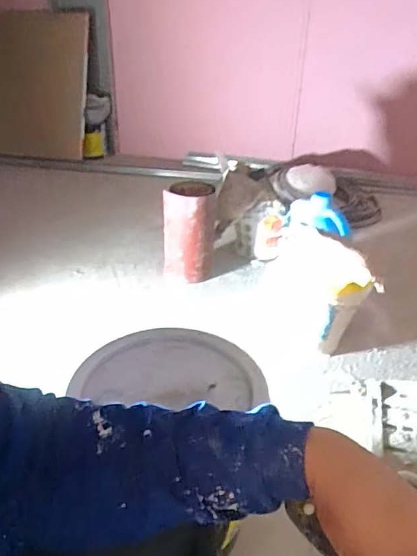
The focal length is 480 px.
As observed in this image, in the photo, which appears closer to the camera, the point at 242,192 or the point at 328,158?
the point at 242,192

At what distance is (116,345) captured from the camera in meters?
0.804

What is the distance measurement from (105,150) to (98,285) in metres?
1.204

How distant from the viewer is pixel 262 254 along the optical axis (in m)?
1.669

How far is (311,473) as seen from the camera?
29.2cm

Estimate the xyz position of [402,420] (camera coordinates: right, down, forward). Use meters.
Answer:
(0.415, 0.306, 1.017)

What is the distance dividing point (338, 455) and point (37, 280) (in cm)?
148.4

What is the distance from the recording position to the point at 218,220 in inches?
60.17

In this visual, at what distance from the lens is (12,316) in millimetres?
1604

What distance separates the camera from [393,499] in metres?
0.290

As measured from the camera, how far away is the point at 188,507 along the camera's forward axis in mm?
325

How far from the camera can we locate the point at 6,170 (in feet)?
7.191

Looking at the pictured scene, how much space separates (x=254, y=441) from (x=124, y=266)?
138.8 centimetres

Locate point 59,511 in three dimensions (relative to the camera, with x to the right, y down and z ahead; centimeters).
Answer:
(-10.2, 15.9, 32.4)

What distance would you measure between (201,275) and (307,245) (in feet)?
1.187

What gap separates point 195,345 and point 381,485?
0.527 meters

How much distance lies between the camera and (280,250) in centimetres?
163.0

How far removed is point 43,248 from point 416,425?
157.6 cm

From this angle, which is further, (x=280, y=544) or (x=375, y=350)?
(x=375, y=350)

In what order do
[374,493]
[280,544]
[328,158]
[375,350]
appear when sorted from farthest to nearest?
[328,158] > [375,350] > [280,544] > [374,493]

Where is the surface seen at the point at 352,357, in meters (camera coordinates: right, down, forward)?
(0.394, 0.216, 1.298)

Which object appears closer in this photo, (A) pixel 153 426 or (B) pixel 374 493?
(B) pixel 374 493

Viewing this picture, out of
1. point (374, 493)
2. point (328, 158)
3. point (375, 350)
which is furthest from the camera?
point (328, 158)
